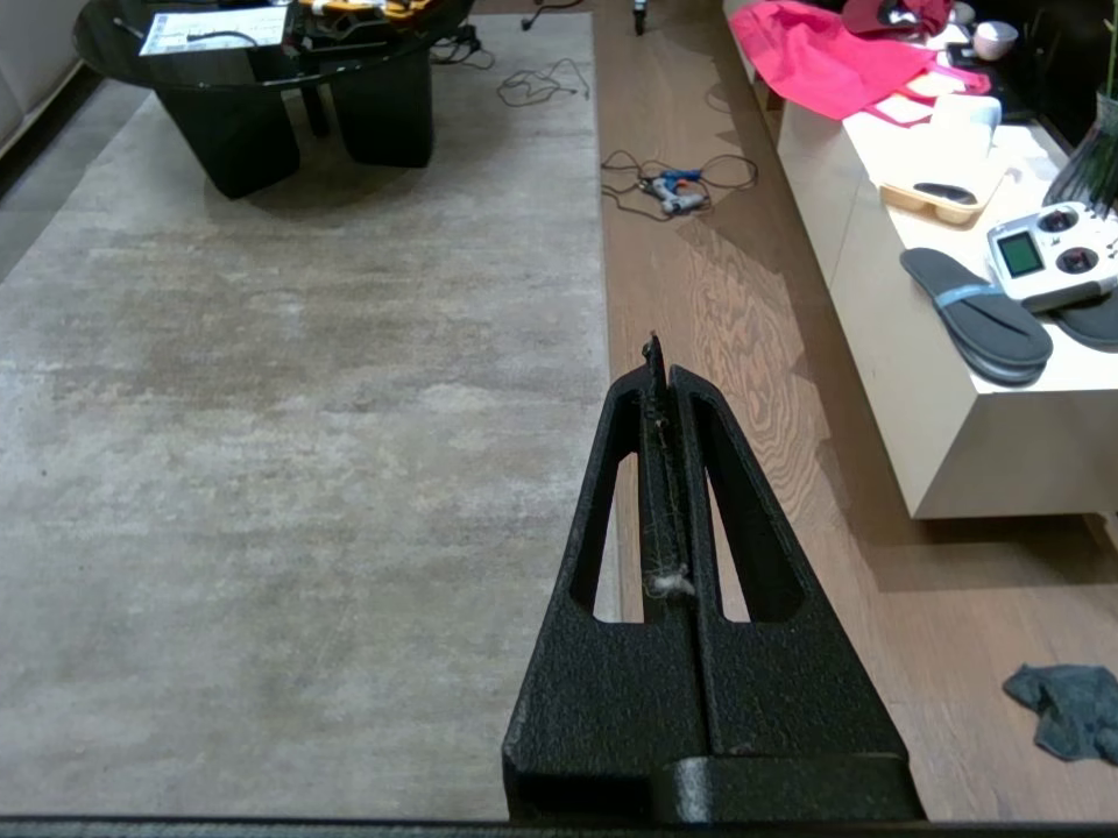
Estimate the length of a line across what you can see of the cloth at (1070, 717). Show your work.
Physical size ≈ 13.3 cm
Edges: (1069, 761), (1072, 664)
Size in pixels = √((1072 − 1069)² + (761 − 664)²) = 97 px
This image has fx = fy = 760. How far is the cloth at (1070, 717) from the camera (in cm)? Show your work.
Distance from the camera = focal length × physical size / size in pixels = 760 × 13.3 / 97 = 104.2 cm
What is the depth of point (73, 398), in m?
1.51
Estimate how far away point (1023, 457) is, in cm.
108.3
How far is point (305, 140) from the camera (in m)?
2.16
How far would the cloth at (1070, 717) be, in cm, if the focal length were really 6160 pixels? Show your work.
Distance from the camera = focal length × physical size / size in pixels = 6160 × 13.3 / 97 = 844.6 cm
